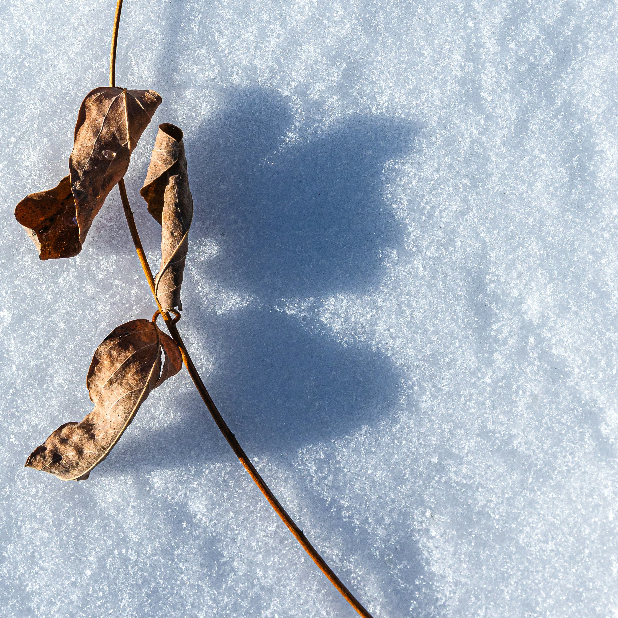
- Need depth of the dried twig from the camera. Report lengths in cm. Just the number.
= 27.0
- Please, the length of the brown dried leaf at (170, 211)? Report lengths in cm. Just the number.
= 3.9
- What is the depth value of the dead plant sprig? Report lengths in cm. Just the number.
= 26.6
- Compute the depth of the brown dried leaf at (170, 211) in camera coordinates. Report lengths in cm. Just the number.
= 26.6
